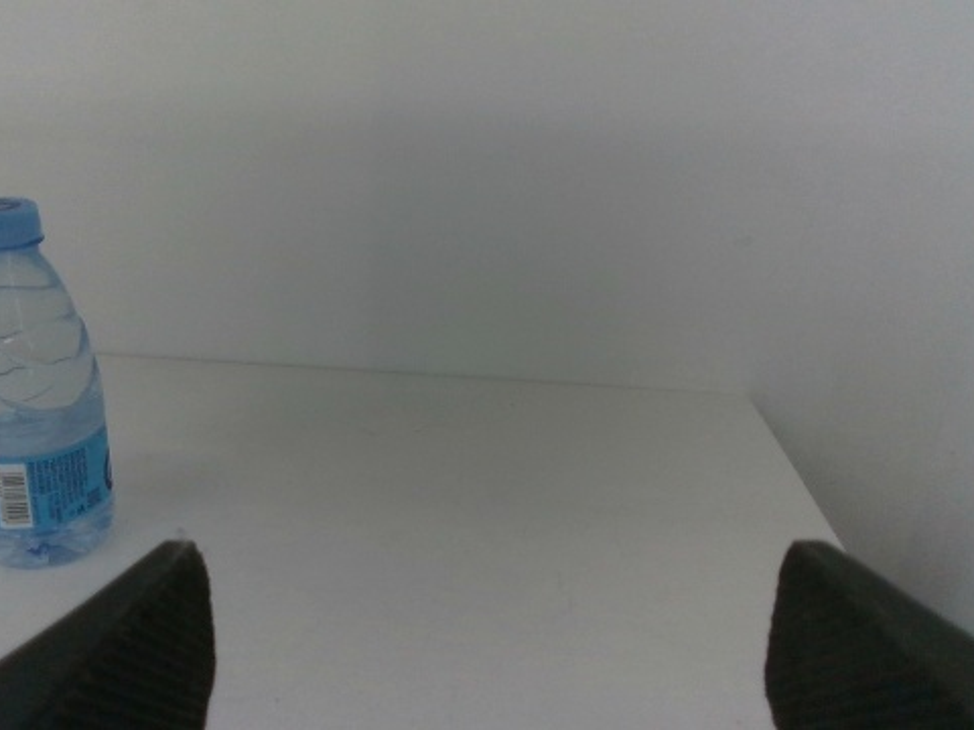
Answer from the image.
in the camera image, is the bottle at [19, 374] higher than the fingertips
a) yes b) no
a
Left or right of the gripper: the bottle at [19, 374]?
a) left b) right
a
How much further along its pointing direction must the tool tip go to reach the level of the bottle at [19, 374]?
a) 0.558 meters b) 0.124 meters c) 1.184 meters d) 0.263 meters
d
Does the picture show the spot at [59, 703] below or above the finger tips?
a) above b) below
b
